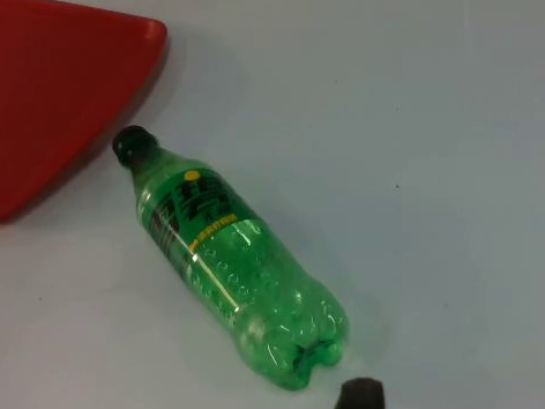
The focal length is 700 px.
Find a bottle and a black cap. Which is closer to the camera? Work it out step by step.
Bottle: at (286, 324), depth ≈ 40.8 cm
Black cap: at (132, 141), depth ≈ 51.9 cm
Comparison: 40.8 < 51.9
Closer: bottle
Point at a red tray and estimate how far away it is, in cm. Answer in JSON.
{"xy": [73, 62], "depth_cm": 63.3}
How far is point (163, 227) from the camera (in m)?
0.456
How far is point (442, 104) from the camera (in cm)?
58.9
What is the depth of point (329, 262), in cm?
48.7
